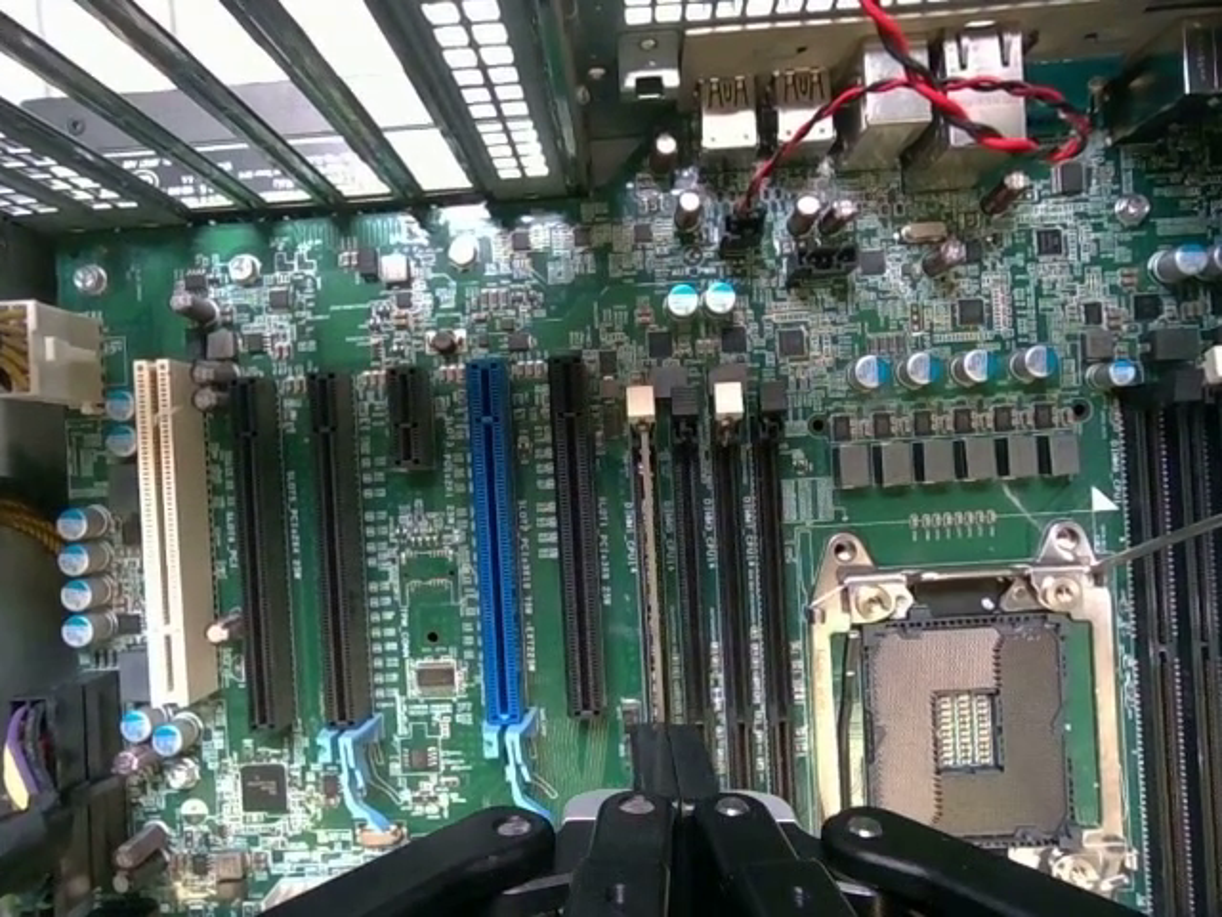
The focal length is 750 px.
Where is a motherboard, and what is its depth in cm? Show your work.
Location: (461, 495)
Endpoints: (69, 527), (1189, 520)
Size in the image = sqrt((1189 - 69)^2 + (527 - 520)^2) = 1120 px
Physical size: about 28.4 cm
Depth = focal length * physical size / size in the image = 750 * 28.4 / 1120 = 19.0 cm
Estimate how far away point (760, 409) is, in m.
0.176
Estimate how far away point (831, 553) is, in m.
0.192
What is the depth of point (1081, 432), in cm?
19.0
